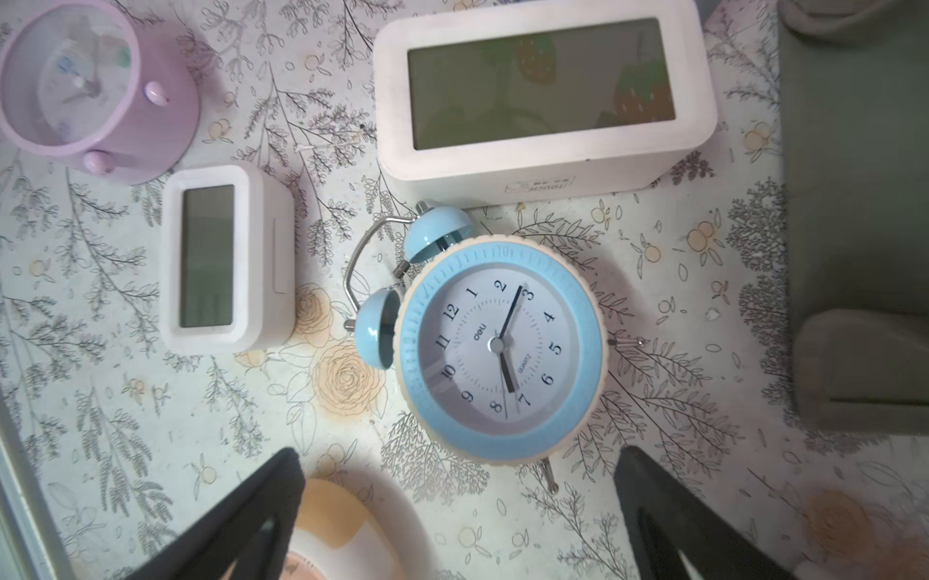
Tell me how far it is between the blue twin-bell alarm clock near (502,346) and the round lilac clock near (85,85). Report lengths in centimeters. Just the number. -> 25.2
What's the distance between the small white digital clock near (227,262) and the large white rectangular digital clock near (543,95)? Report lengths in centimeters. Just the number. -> 16.2
